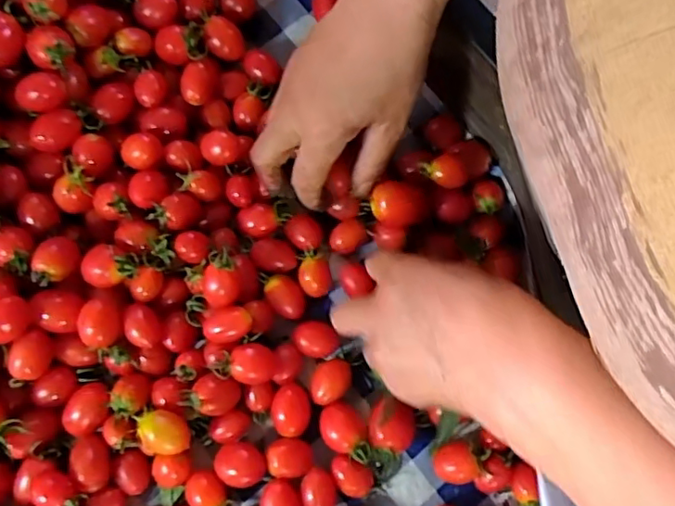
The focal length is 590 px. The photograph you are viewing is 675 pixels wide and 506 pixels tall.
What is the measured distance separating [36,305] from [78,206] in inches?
2.66

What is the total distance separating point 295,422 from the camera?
367 millimetres

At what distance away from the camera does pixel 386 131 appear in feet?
1.13

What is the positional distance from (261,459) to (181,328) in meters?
0.09

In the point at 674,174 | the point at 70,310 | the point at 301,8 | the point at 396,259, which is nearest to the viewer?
the point at 674,174

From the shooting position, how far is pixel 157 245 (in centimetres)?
36.5

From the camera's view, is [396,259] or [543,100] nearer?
[543,100]

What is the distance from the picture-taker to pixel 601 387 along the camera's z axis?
0.24 metres

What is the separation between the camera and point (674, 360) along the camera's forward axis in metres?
0.18

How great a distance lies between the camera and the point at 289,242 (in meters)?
0.39

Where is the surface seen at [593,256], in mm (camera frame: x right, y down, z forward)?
(88, 1, 201)

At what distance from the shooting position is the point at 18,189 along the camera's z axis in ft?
1.24

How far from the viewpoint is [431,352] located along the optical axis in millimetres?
290

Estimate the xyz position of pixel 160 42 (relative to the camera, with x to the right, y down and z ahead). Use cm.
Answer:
(-12.0, -14.3, 39.9)

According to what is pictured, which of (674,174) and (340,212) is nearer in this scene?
(674,174)

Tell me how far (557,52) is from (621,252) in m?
0.07

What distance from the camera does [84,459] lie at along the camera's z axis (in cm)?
34.8

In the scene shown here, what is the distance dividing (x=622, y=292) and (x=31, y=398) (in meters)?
0.34

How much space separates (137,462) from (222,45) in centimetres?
28.0

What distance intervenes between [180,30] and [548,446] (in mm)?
335

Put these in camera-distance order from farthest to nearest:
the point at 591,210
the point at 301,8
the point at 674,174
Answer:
1. the point at 301,8
2. the point at 591,210
3. the point at 674,174

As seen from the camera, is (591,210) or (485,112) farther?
(485,112)

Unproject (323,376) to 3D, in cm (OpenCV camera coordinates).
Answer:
(-0.9, 7.8, 37.2)
